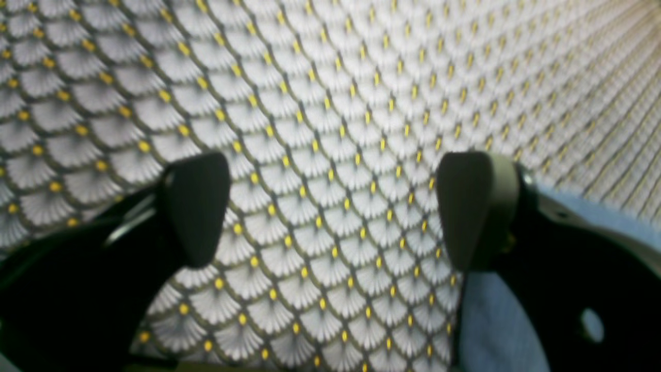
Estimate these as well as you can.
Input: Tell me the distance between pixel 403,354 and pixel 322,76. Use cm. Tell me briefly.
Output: Around 24.0 centimeters, point to point.
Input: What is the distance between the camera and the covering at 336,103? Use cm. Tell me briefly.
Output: 24.2 centimeters, roughly.
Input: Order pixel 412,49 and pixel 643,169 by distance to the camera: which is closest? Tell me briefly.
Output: Pixel 412,49 sits closer.
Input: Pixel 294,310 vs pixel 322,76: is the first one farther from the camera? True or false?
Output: false
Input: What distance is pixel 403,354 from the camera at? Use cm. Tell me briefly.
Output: Close to 22.4 centimeters.
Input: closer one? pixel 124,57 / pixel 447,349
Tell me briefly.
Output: I'd say pixel 124,57.
